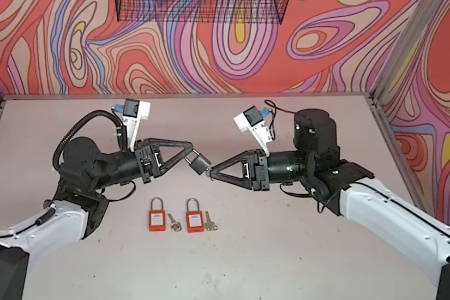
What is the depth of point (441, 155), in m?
1.001
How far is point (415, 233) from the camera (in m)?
0.504
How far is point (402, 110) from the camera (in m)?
1.176
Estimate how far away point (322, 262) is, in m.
0.922
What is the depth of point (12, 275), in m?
0.450
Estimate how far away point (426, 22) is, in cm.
106.3
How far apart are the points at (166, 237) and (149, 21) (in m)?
0.577
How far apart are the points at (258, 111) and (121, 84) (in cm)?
61.4
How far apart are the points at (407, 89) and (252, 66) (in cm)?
44.5
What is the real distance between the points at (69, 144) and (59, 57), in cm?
59.2
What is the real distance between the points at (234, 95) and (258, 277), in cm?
59.5
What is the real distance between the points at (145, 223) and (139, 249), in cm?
6.2
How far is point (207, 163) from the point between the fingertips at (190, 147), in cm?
4.4
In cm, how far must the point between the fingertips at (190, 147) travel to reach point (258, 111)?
13.9
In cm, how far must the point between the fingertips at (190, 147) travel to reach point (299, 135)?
19.0
